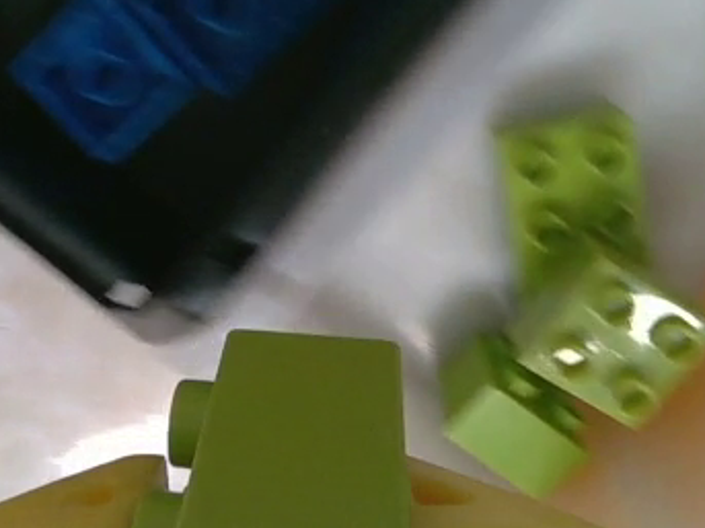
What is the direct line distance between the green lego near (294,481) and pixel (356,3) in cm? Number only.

13.8

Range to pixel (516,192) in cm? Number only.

20.3

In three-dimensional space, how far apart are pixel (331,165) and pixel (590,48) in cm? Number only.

10.0

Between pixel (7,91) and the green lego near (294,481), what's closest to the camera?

green lego near (294,481)

